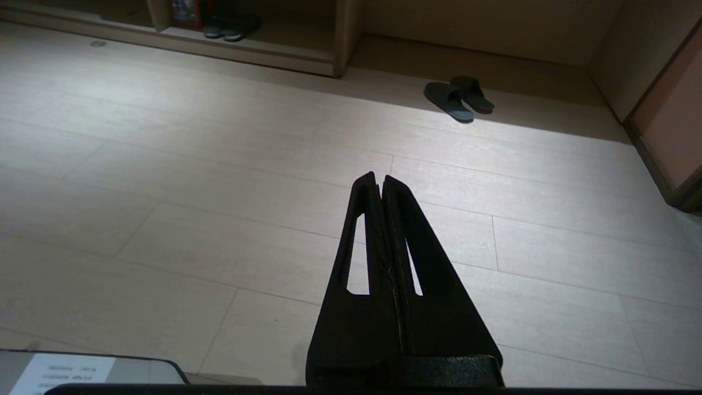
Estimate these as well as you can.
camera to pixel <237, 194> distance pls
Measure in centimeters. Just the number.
101.0
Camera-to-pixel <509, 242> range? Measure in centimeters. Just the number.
96.9
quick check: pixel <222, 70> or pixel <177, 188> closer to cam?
pixel <177, 188>
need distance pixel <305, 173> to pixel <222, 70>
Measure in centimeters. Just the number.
73.7
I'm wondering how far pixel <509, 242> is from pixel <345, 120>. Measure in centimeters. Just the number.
70.3
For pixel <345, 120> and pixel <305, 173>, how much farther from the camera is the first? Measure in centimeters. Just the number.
21.6
